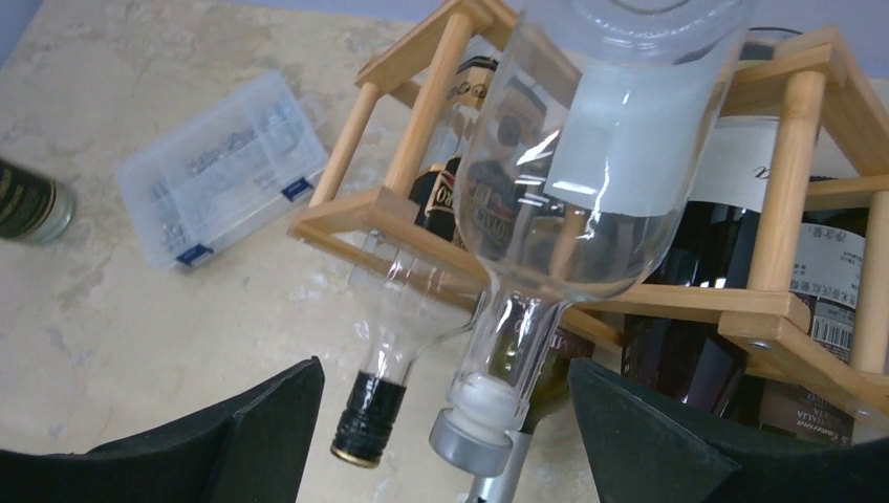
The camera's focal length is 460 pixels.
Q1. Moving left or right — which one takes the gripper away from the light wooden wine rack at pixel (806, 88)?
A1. Left

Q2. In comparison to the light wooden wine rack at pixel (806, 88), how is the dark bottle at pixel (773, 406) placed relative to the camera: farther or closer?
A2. Farther

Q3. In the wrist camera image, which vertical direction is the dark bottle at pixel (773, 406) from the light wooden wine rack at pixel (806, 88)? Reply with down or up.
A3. Down

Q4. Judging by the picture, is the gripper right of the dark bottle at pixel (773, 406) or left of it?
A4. Left

